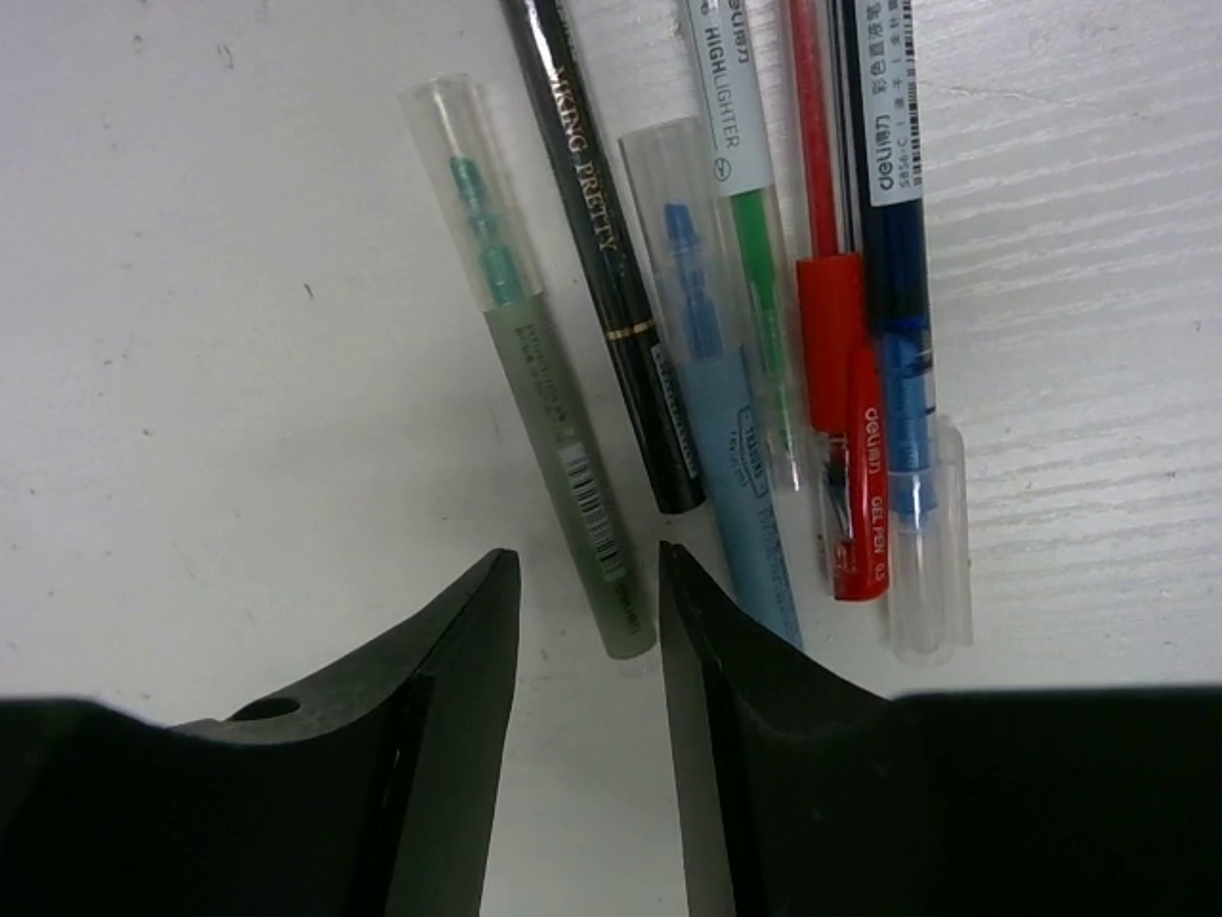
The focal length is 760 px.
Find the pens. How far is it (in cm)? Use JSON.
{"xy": [764, 306], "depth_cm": 12.7}
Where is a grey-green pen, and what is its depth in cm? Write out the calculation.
Pixel: (554, 440)
Opposite edges: (434, 81), (648, 650)
Span in the image = sqrt((648 - 434)^2 + (650 - 81)^2) = 608 px
True span: about 11.9 cm
Distance from the camera = focal length * true span / span in the image = 760 * 11.9 / 608 = 14.9 cm
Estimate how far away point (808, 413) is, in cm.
13.4
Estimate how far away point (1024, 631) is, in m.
0.144
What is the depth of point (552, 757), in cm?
18.4
